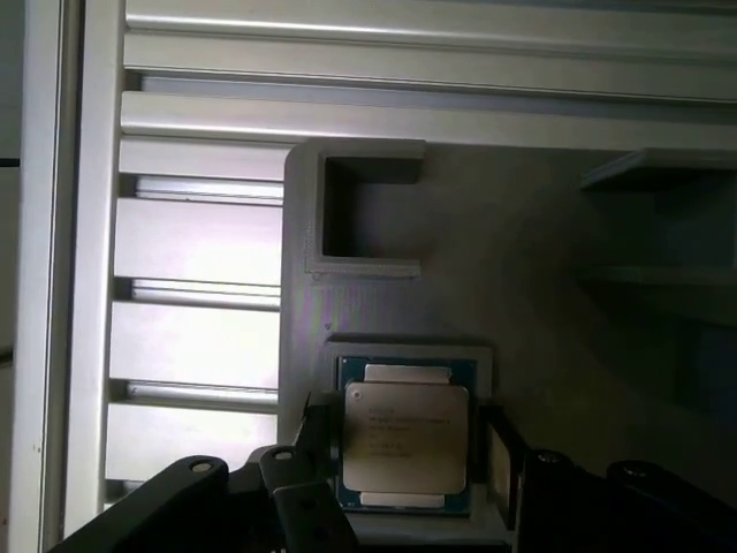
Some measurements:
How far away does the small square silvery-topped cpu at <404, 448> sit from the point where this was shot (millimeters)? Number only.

155

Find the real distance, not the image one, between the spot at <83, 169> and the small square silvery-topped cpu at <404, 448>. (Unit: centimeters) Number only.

15.8

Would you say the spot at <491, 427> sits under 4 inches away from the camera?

no

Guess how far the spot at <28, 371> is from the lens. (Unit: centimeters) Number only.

17.4

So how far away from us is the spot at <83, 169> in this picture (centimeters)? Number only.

17.3

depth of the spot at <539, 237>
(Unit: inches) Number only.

6.5

